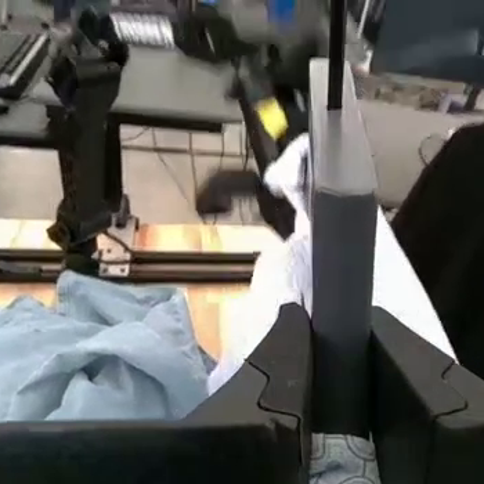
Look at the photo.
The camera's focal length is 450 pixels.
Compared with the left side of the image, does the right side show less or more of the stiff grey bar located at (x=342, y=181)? more
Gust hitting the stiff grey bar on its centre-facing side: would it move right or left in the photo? right
